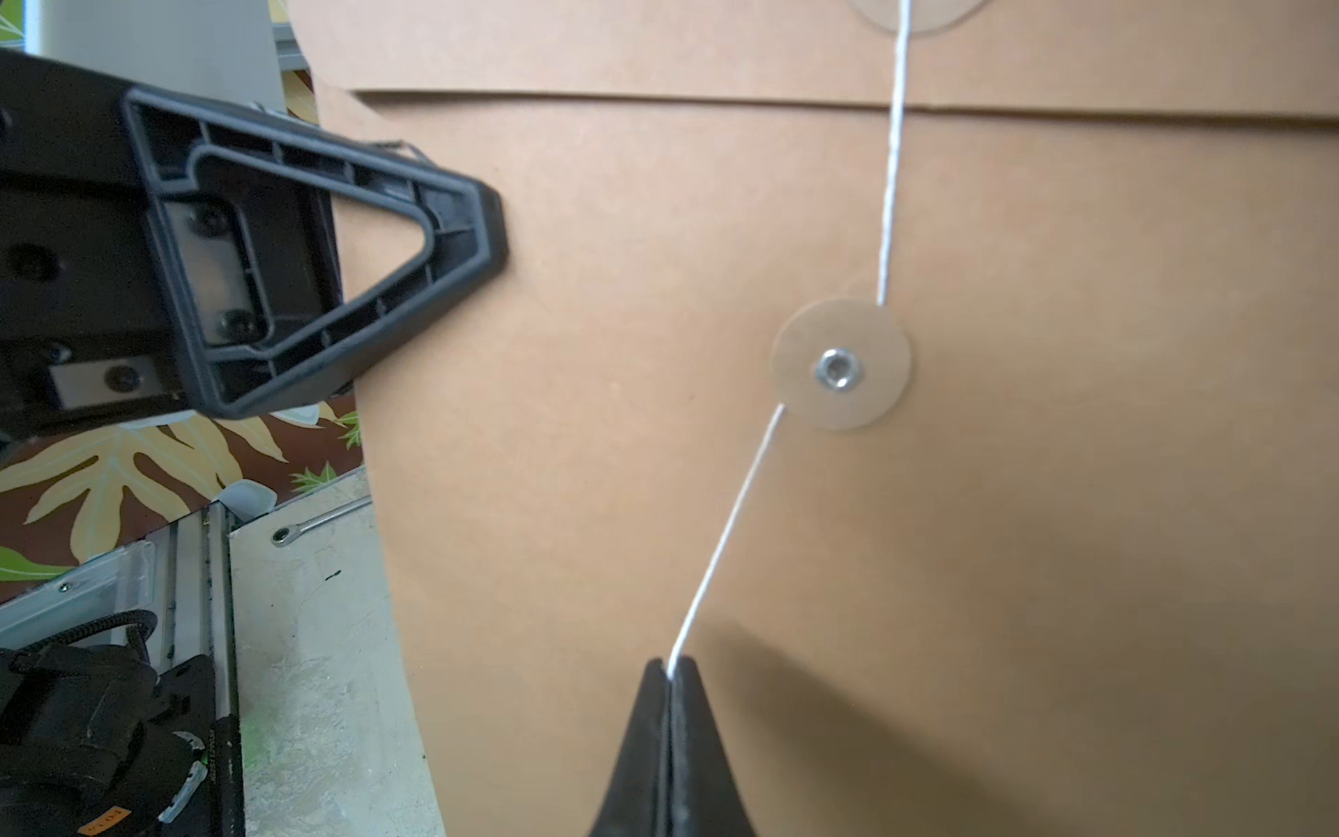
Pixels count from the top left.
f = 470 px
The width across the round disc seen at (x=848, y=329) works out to 0.02 meters.
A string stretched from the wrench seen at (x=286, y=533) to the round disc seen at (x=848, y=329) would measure 0.67 meters.
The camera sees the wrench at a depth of 0.54 meters.
